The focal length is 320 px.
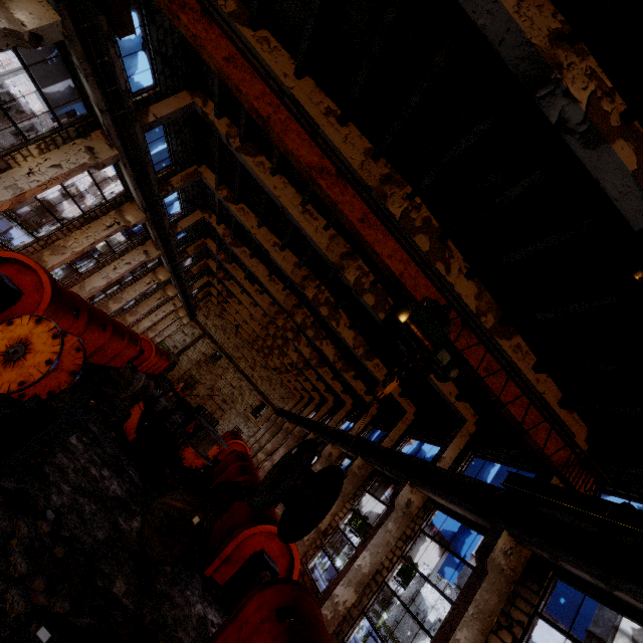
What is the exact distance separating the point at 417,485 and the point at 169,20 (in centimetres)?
1749

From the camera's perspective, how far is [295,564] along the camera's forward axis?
388 inches

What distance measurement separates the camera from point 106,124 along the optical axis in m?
10.1

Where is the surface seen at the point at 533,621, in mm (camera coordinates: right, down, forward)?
(4758, 6716, 7199)

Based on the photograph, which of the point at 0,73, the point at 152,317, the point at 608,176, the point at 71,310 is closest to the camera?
the point at 608,176

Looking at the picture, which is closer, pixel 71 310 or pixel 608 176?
pixel 608 176

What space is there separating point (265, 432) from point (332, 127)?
113 ft

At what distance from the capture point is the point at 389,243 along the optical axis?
746cm

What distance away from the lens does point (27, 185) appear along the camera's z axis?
1027cm

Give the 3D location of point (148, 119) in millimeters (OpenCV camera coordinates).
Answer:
(-6385, -7458, 11844)

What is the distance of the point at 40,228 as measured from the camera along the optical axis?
38250 millimetres

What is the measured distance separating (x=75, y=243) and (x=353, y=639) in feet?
69.5

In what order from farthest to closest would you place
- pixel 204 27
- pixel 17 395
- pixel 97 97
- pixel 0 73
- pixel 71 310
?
1. pixel 0 73
2. pixel 71 310
3. pixel 97 97
4. pixel 17 395
5. pixel 204 27

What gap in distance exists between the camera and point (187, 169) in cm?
1666

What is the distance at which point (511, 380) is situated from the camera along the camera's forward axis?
25.6ft

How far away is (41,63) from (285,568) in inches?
1002

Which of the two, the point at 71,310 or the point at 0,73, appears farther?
the point at 0,73

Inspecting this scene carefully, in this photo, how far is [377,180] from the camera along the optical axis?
9.01m

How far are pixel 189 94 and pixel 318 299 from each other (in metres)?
10.4

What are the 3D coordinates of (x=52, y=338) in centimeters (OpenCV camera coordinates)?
(-641, 40, 767)

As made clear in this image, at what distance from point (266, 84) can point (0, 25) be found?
5.63 meters

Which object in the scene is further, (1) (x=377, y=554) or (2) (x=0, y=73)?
(2) (x=0, y=73)

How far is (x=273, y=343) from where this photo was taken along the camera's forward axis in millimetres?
34469
